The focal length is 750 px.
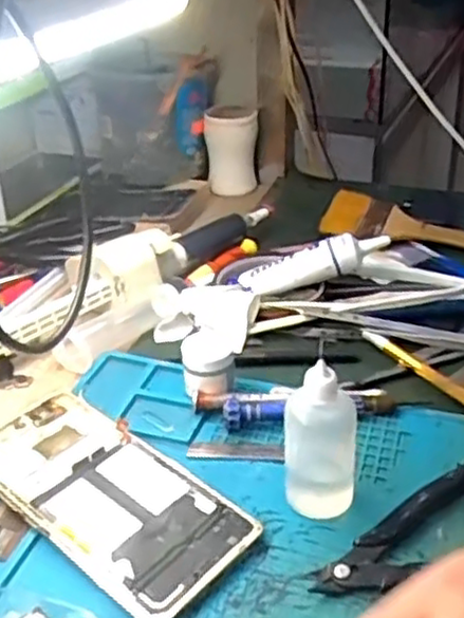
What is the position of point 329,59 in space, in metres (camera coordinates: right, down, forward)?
(0.184, -0.472, 1.379)

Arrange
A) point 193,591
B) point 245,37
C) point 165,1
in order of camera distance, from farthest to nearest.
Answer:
point 245,37 → point 165,1 → point 193,591

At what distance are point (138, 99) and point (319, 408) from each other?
45.9 centimetres

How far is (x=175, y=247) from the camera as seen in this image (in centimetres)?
58.3

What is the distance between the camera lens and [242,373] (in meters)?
0.50

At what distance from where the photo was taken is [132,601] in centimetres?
34.5

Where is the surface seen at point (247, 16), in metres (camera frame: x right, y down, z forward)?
(0.016, -0.287, 0.710)

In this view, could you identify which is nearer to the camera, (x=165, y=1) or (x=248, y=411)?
(x=248, y=411)

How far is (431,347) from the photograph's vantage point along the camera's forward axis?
0.51m

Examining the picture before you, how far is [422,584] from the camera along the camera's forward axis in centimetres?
23.4

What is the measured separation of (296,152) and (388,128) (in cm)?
63.3

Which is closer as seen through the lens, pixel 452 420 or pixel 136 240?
pixel 452 420

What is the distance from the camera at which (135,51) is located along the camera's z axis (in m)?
0.79

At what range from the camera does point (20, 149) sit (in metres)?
0.88

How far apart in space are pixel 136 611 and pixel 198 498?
67 mm

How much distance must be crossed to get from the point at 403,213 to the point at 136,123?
28.1 cm

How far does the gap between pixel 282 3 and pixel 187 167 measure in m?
0.19

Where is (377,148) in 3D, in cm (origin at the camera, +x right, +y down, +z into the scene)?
(27.9, -30.7, 140.7)

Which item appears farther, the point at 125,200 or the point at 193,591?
the point at 125,200

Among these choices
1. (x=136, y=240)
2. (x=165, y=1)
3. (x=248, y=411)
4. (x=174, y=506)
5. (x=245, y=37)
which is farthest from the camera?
(x=245, y=37)

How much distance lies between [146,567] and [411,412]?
186 millimetres

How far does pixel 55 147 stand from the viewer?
2.872 feet

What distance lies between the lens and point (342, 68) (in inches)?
54.36
